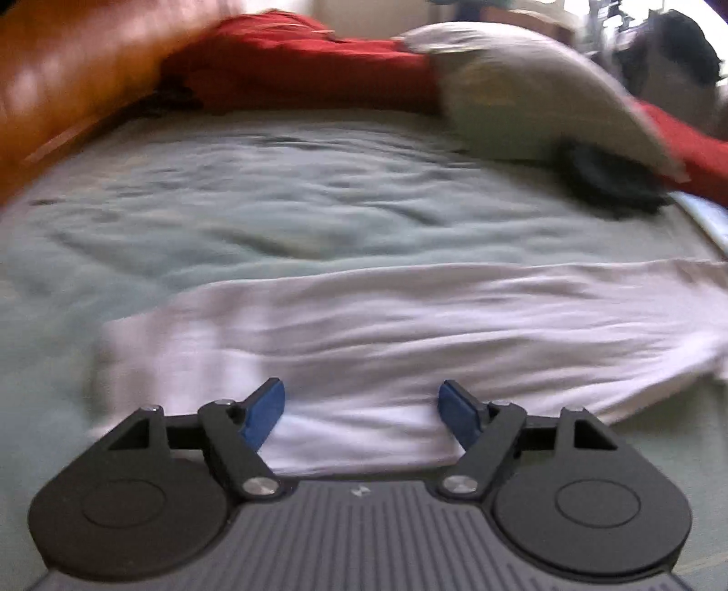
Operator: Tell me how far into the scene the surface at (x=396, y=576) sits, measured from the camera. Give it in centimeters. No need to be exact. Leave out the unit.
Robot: 4
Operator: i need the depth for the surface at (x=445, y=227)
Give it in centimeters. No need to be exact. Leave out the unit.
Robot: 26
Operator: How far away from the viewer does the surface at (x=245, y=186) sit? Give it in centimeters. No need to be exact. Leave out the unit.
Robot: 30
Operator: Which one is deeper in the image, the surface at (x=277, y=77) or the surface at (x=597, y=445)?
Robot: surface at (x=277, y=77)
